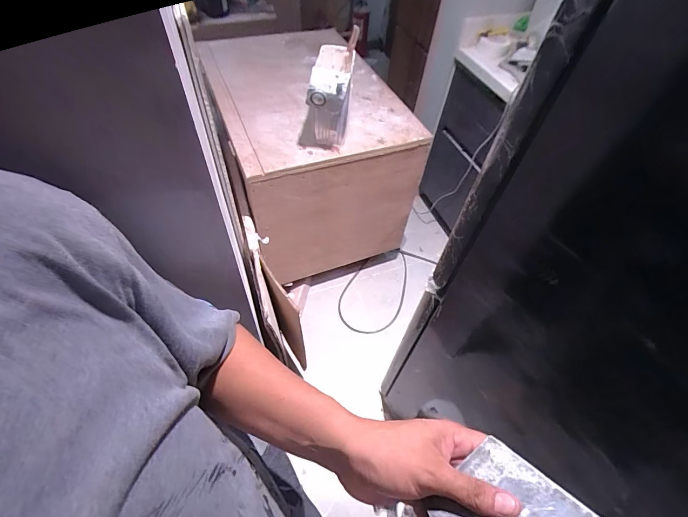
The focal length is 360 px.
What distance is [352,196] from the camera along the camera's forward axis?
1.28m

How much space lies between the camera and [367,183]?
1.26 metres

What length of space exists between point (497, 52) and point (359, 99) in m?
0.61

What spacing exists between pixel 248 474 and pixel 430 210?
5.697 ft

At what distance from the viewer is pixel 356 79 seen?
4.583 ft

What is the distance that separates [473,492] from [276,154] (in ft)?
3.69

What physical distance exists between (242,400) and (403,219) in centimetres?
127.8

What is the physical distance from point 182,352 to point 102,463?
3.95 inches

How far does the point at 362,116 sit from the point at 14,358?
1.21m

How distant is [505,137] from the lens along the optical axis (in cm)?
48.9

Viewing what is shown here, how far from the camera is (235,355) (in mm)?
365

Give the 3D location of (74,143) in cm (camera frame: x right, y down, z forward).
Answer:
(-23.0, -9.8, 30.3)

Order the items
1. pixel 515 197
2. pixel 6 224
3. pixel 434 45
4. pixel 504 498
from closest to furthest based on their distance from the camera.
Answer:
pixel 6 224 < pixel 504 498 < pixel 515 197 < pixel 434 45

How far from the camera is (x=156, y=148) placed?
1.067ft

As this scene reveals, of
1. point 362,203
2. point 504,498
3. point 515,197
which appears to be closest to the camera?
point 504,498

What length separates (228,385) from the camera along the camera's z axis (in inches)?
13.99

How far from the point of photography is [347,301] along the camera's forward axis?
5.626 feet

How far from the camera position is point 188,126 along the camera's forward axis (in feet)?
1.04

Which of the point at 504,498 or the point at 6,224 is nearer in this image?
the point at 6,224

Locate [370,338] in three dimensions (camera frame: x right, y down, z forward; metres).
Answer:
(0.121, 0.372, 1.649)

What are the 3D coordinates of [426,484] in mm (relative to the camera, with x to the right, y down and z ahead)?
(62, 170, 267)

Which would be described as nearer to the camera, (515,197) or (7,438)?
(7,438)

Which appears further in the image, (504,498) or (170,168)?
(170,168)
